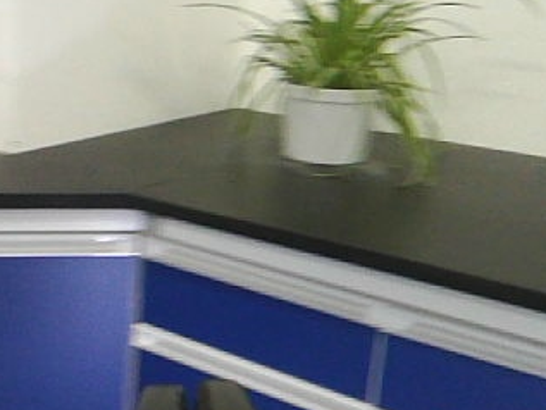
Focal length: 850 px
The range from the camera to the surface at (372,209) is 120 centimetres.
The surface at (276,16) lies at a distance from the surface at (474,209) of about 78 centimetres.
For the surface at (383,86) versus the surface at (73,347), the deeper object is the surface at (383,86).
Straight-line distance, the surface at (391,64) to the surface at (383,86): 4 centimetres.
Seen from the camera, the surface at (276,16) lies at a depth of 184 centimetres.
